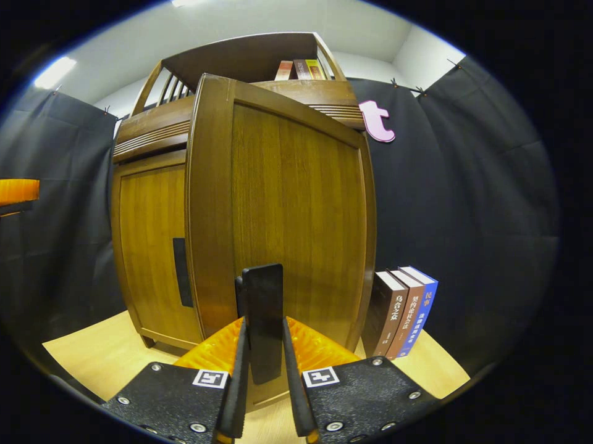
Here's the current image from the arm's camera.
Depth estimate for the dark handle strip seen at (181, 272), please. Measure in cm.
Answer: ~29.4 centimeters
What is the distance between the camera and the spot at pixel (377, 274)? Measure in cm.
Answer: ~51.2 centimeters
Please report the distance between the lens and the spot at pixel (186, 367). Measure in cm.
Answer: ~5.6 centimeters
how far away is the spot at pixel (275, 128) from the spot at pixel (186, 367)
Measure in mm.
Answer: ~233 millimeters
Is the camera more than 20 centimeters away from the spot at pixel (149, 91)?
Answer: yes
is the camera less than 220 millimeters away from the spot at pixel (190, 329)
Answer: no
